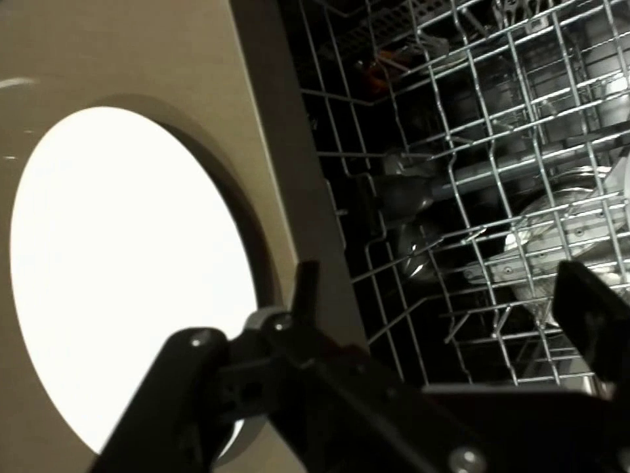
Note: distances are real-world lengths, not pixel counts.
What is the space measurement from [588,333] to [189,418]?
0.110 metres

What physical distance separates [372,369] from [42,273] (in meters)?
0.303

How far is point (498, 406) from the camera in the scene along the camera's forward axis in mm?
90

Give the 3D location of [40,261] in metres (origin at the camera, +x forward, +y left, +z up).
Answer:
(0.329, 0.178, -0.016)

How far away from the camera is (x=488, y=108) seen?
0.481 metres

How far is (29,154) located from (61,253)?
7.3 centimetres

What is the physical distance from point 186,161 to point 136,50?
7.6 centimetres

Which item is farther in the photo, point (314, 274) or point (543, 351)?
point (543, 351)

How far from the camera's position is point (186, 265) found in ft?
0.835

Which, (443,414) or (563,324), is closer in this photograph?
(443,414)

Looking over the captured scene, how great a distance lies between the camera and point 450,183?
1.540 feet

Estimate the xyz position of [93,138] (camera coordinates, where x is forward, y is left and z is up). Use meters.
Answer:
(0.274, 0.120, 0.054)

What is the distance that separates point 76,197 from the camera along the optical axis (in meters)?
0.300

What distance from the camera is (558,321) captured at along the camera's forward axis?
0.153m

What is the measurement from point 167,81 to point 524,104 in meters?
0.342

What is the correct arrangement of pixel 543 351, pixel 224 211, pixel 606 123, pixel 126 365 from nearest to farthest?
pixel 224 211 → pixel 126 365 → pixel 606 123 → pixel 543 351

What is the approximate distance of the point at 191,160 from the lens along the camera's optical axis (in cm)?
23.3

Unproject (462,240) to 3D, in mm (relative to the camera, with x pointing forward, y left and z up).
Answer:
(483, -152, -4)

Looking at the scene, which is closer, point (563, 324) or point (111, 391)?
point (563, 324)

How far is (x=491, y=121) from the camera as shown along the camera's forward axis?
0.472 metres

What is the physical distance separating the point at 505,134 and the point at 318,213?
0.298 meters

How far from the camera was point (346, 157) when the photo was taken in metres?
0.458

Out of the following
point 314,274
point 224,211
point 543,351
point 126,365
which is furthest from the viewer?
point 543,351
